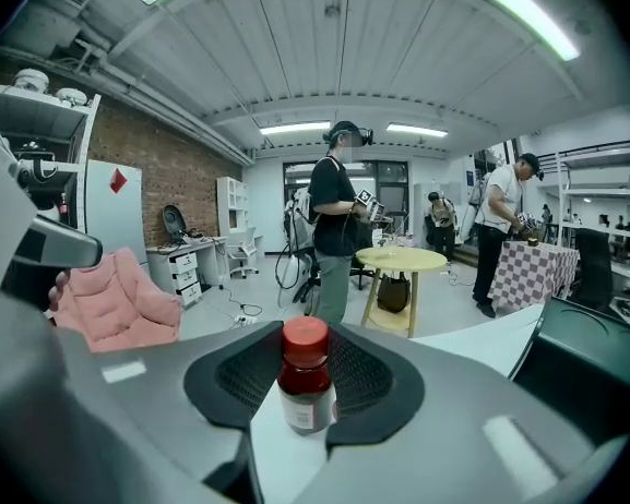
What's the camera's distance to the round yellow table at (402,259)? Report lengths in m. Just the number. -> 0.98
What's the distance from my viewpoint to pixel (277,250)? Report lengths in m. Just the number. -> 4.54
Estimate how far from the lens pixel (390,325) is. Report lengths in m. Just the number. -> 1.02
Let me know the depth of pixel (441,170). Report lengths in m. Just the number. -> 3.90
